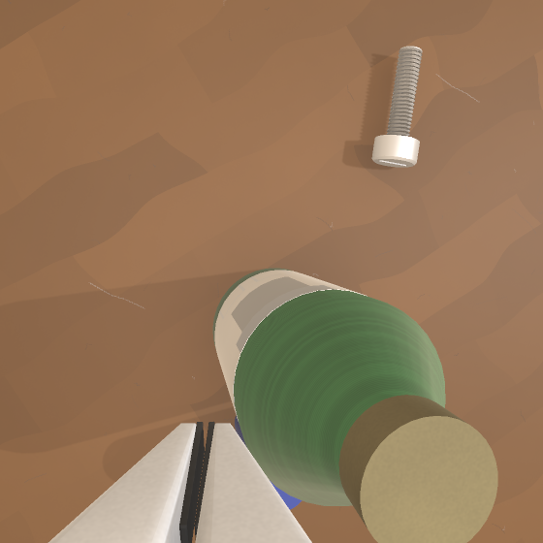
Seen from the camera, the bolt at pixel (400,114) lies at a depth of 25.1 cm.
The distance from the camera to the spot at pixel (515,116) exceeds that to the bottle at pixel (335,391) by 15.9 cm.
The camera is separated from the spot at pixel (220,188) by 25.3 cm.
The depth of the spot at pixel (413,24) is 26.4 cm.
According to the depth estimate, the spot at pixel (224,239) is 25.5 cm from the camera.
